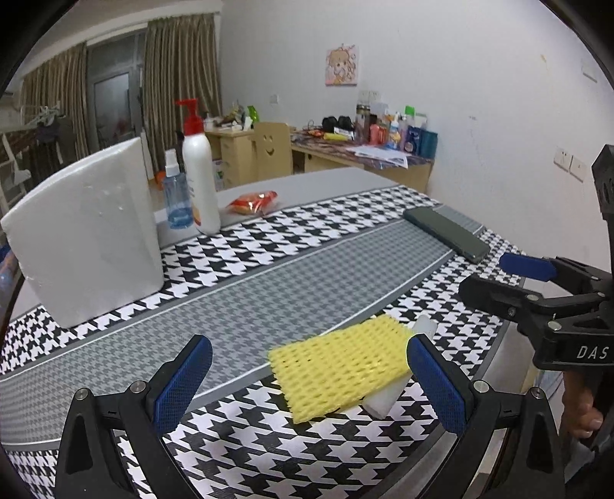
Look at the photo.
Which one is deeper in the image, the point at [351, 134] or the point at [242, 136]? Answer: The point at [242, 136]
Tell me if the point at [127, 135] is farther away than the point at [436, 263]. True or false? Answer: True
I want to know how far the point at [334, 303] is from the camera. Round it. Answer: 23 cm
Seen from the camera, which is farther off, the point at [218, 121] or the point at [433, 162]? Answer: The point at [218, 121]
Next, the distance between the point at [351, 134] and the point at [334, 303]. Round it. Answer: 120 cm
